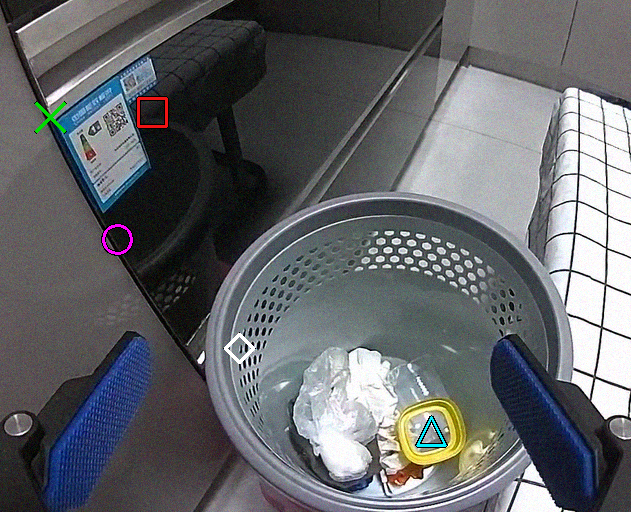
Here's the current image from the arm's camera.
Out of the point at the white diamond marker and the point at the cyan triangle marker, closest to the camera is the point at the white diamond marker.
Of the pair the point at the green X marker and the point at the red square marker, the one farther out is the point at the red square marker.
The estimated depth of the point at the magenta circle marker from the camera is 24 cm.
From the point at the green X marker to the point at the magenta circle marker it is 10 cm.
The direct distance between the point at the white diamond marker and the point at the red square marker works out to 18 cm.
